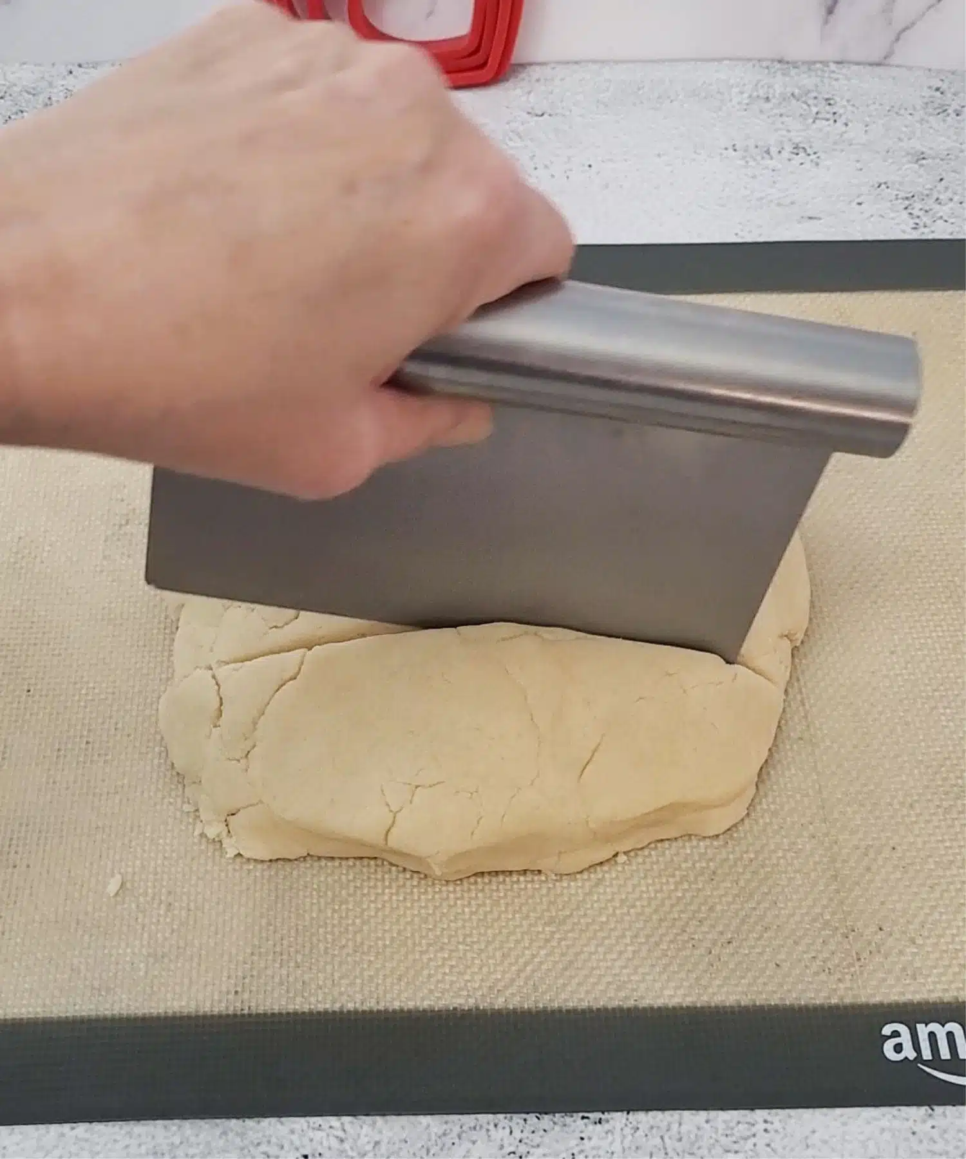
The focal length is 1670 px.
**Question:** What's the camera depth reading for the bench scraper handle at (680, 365) in centimetres? Digits only.
**Answer:** 35.4

**Question:** What's the depth to the cookie dough in centimetres? Digits only.
**Answer:** 43.7

**Question:** Guess the length of the cookie dough. Answer in centimetres. Digits only.
**Answer:** 16.1

